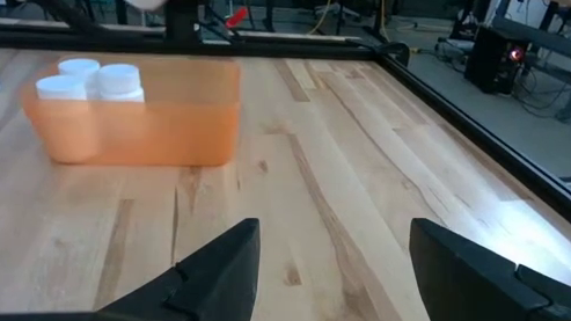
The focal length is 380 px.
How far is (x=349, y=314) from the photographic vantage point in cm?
24.0

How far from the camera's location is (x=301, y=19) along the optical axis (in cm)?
439.4

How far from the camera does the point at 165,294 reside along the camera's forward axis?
63 millimetres

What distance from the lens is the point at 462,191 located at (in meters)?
0.373

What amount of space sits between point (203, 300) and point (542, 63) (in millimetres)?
3962

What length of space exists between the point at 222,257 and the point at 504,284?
0.054m

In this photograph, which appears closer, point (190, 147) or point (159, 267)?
point (159, 267)

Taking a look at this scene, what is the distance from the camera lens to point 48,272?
0.831 ft

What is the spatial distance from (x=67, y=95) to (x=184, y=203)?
0.134m

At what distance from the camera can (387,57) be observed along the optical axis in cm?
71.4

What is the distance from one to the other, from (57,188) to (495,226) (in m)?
0.385

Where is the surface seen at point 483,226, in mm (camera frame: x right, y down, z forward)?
(178, 59, 327)

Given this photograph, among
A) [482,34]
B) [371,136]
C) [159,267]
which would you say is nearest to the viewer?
[159,267]

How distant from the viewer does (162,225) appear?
11.83 inches

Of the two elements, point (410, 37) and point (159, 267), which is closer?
point (159, 267)

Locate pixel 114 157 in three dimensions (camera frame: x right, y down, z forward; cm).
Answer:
(-16.0, -0.3, 36.3)

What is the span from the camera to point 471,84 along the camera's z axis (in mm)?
3279

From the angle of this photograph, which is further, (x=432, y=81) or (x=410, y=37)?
(x=410, y=37)

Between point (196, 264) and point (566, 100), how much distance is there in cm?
381.1

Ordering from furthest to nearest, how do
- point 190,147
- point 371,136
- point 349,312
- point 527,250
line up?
point 371,136
point 190,147
point 527,250
point 349,312

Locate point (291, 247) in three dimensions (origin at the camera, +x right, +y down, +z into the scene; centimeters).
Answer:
(0.5, 6.7, 29.0)

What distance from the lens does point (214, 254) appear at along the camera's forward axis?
3.18 inches

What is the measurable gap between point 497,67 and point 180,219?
3385 mm
